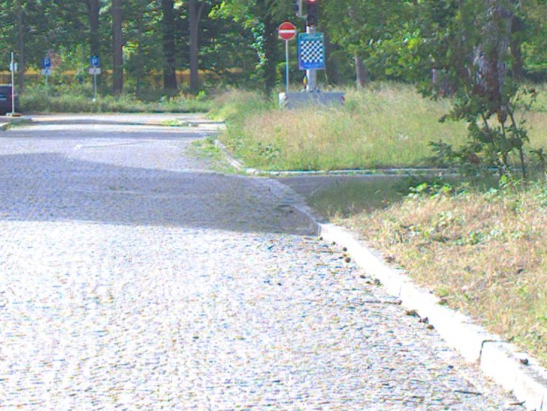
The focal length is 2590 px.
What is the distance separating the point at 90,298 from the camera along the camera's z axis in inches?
690

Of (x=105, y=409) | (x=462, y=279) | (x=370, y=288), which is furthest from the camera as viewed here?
(x=370, y=288)

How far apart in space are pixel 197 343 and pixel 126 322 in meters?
1.24

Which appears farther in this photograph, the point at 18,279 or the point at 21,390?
the point at 18,279

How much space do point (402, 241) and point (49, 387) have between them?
9583 millimetres

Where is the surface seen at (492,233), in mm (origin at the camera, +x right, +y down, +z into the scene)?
(1796, 221, 21380)

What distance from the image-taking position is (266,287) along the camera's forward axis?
1880cm

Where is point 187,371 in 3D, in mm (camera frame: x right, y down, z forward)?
(-445, 846, 13320)

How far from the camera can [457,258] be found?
64.3 feet

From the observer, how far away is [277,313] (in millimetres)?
16746

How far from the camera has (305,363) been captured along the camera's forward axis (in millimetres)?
13856

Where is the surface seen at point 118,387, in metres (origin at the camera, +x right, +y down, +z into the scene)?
(-0.76, 0.89, 12.68)

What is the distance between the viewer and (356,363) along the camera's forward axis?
14.0 metres

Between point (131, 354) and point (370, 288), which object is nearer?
point (131, 354)

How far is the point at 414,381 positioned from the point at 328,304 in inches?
169

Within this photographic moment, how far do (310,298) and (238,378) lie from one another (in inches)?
191

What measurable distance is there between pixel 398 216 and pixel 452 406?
1219cm

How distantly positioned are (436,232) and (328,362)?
7506 millimetres

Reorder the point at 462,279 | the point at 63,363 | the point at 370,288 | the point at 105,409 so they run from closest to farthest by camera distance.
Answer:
the point at 105,409, the point at 63,363, the point at 462,279, the point at 370,288

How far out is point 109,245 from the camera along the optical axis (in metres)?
23.0

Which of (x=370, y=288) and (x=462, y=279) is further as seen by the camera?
(x=370, y=288)

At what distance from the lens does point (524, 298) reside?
1557 cm

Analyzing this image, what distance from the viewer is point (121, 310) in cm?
1675
